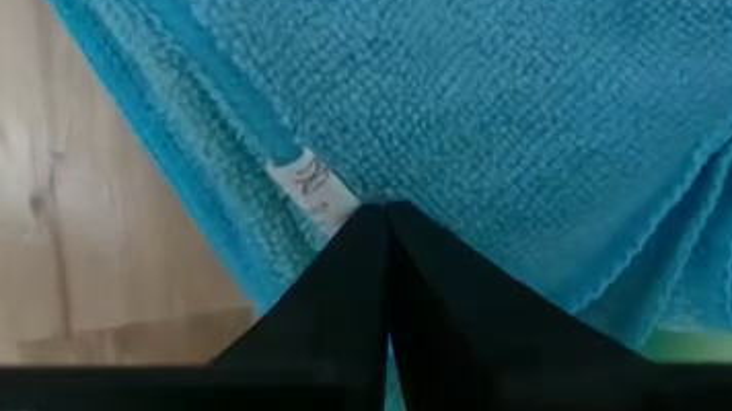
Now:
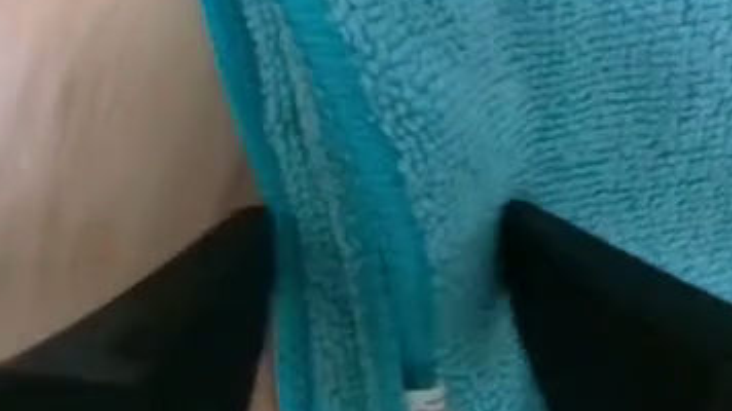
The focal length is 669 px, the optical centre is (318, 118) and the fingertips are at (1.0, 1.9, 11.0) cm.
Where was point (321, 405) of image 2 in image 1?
[229, 204]
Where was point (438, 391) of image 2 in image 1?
[306, 157]
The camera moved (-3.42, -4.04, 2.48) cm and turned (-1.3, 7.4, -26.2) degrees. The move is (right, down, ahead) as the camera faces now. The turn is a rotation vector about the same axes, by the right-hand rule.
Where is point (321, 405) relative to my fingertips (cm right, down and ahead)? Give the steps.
Match in image 1: (229, 204)
Lens distortion: small
Without the rotation = (229, 204) rotated by (1.3, -7.4, 26.2) degrees = (116, 122)
Disparity in y = 122 - 405 = -283 px
Pixels from centre = 122 - 118 = 4 px
Depth = (focal length · move down - pixels from centre · move ahead) / disparity = (669 · (-4.04) - 4 · 2.48) / (-283) = (-2702.76 - 9.92) / (-283) = -2712.68 / (-283) = 9.6 cm
Right of the camera = (x - centre x) · depth / focal length = (321 - 318) · 9.6 / 669 = 0.0 cm
Down from the camera = (y - centre y) · depth / focal length = (405 - 118) · 9.6 / 669 = 4.1 cm
From the fingertips = (right, down, depth) - fingertips = (0.0, 4.1, 9.6) - (1.0, 1.9, 11.0) = (-1.0, 2.2, -1.4) cm
Between the fingers? maybe
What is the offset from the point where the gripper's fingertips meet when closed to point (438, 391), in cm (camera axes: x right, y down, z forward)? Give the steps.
Match in image 1: (306, 157)
Lens distortion: small
Without the rotation = (306, 157) rotated by (1.3, -7.4, 26.2) degrees = (209, 114)
Disparity in y = 114 - 391 = -277 px
Pixels from centre = 114 - 118 = -4 px
Depth = (focal length · move down - pixels from centre · move ahead) / disparity = (669 · (-4.04) - (-4) · 2.48) / (-277) = (-2702.76 - (-9.92)) / (-277) = -2692.84 / (-277) = 9.7 cm
Right of the camera = (x - centre x) · depth / focal length = (438 - 318) · 9.7 / 669 = 1.7 cm
Down from the camera = (y - centre y) · depth / focal length = (391 - 118) · 9.7 / 669 = 4.0 cm
From the fingertips = (right, down, depth) - fingertips = (1.7, 4.0, 9.7) - (1.0, 1.9, 11.0) = (0.7, 2.1, -1.3) cm
Between the fingers? maybe
